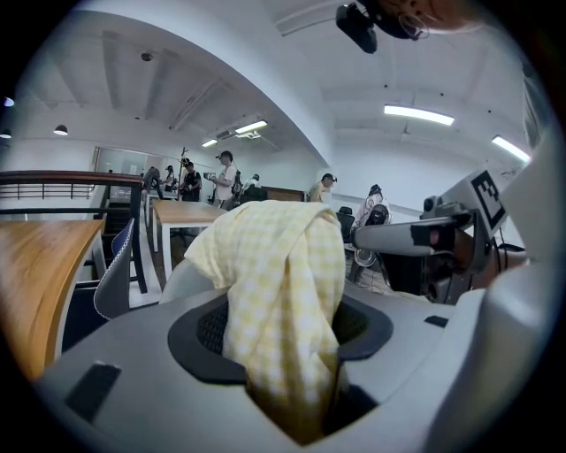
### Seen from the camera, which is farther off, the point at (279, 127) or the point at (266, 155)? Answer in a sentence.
The point at (266, 155) is farther.

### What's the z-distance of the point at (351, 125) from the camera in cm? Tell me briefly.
About 250cm from the camera.

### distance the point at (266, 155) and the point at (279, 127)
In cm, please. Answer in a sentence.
I get 116cm.

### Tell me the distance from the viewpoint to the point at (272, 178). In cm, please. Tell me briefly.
Approximately 407cm.

